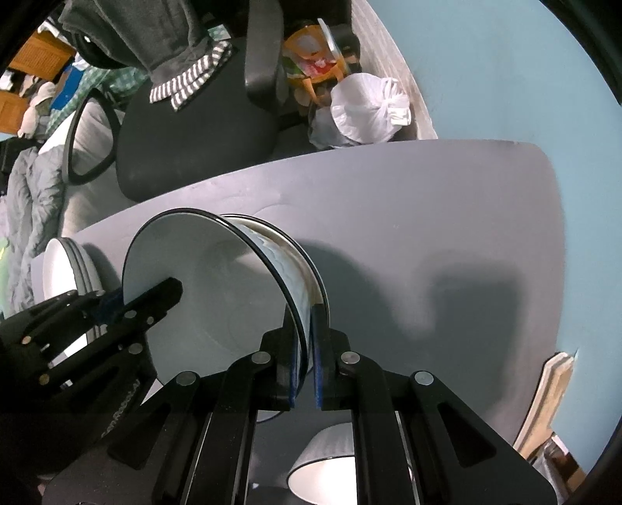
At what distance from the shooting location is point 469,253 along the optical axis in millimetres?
151

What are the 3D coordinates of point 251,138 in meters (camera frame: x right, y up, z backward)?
(-0.090, 0.206, -0.397)

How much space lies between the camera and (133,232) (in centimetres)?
20.3

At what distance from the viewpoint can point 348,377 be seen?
0.071 meters

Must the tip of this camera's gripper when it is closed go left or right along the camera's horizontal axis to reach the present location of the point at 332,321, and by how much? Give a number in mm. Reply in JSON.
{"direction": "right", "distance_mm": 22}

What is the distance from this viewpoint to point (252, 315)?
13.2 cm

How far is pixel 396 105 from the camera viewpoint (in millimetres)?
415

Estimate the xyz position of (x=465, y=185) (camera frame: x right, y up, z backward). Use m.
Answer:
(0.127, 0.052, -0.148)

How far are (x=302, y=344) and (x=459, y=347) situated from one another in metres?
0.153

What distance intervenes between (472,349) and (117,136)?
82.2 centimetres

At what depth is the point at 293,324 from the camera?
9.1 centimetres

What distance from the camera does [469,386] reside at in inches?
6.07

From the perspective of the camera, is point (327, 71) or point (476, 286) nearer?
point (476, 286)

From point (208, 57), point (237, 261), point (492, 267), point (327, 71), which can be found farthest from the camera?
point (327, 71)

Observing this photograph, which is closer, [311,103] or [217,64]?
[217,64]

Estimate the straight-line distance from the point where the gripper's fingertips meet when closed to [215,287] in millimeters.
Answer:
53

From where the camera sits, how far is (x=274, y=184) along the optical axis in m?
0.175

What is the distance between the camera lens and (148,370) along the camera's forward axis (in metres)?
0.068

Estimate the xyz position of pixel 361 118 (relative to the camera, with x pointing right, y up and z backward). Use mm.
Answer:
(137, 303, -472)

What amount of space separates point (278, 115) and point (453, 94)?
1.041ft

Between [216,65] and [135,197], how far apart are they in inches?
14.21

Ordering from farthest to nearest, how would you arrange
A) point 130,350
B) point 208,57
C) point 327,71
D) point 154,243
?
point 327,71 > point 208,57 > point 154,243 > point 130,350

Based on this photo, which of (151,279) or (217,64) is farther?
(217,64)

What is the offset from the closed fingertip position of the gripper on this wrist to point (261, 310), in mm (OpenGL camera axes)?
(-23, 4, -2)

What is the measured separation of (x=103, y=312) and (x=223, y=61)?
53.7cm

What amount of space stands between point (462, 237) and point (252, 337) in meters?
0.163

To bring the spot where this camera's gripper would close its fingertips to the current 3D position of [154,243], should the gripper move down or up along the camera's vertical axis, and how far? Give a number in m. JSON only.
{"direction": "up", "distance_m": 0.040}
